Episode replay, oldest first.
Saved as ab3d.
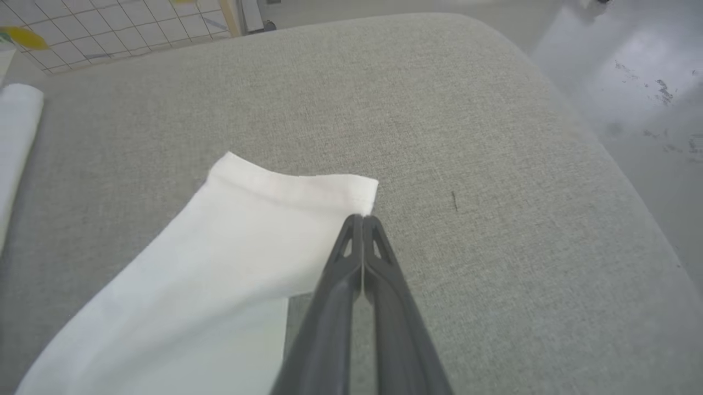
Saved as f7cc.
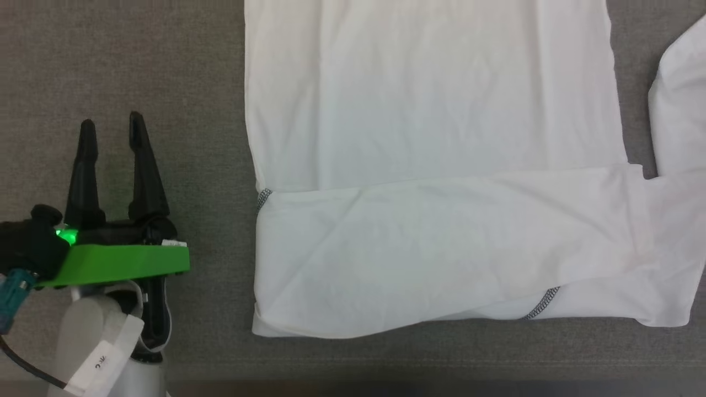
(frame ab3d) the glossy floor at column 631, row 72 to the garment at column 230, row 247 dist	45 inches
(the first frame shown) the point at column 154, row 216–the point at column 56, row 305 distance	2 inches
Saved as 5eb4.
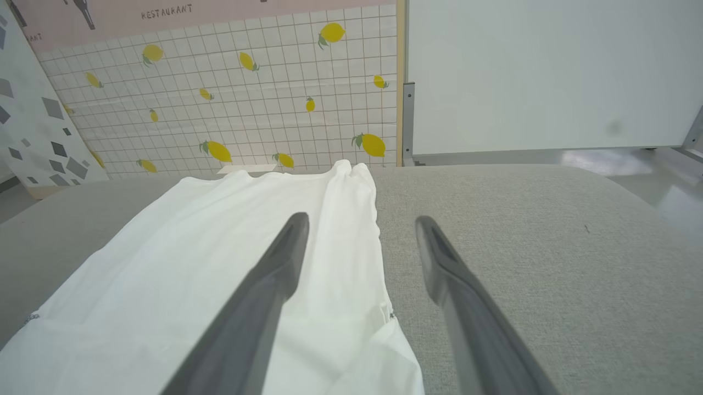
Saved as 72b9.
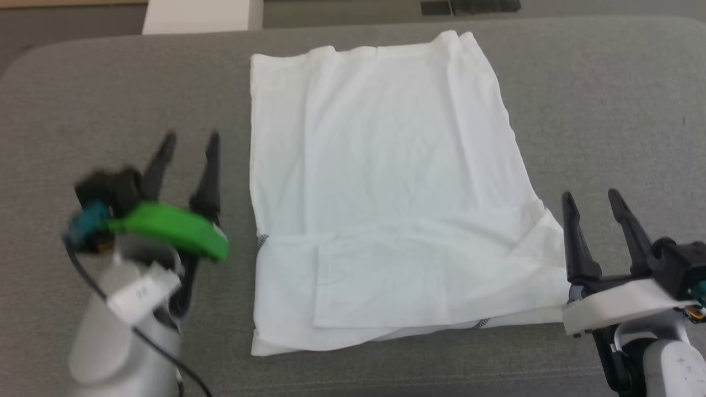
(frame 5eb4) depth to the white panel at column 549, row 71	36 inches
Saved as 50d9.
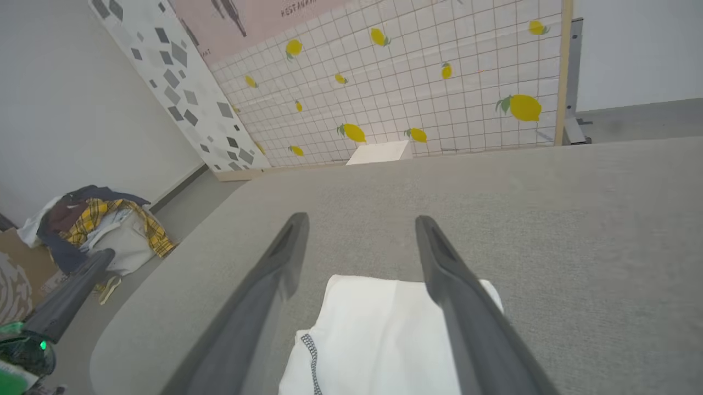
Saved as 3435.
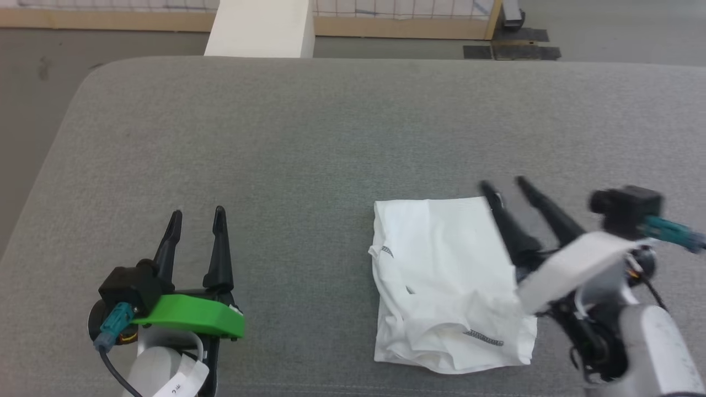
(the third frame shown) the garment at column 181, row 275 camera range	11 inches
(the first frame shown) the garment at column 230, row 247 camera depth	5 inches
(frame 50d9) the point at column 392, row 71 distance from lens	34 inches
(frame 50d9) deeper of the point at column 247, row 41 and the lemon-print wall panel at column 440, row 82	the point at column 247, row 41
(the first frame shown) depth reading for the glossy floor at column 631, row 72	30 inches
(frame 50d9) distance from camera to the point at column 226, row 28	39 inches
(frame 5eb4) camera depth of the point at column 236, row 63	34 inches
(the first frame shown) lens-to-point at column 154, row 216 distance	6 inches
